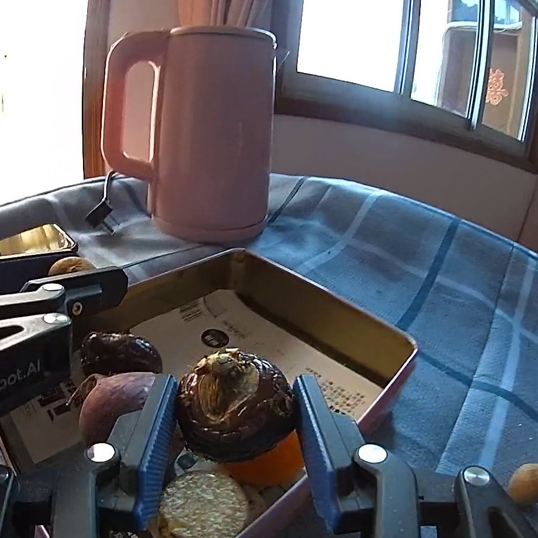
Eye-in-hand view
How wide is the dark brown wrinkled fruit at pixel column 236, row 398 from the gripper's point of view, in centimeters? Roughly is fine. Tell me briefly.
The dark brown wrinkled fruit at pixel column 236, row 398 has a width of 4 centimeters.
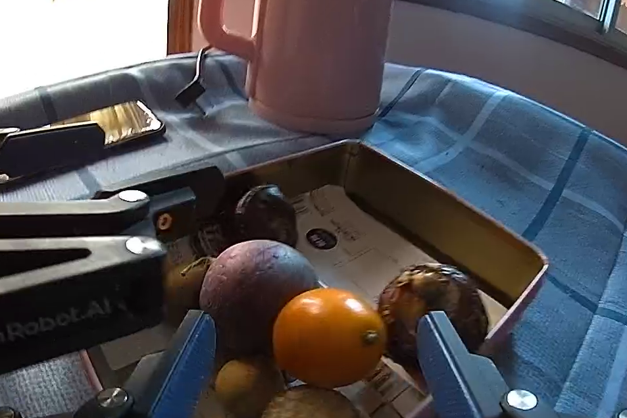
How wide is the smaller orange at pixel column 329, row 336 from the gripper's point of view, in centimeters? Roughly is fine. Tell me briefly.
The smaller orange at pixel column 329, row 336 has a width of 4 centimeters.
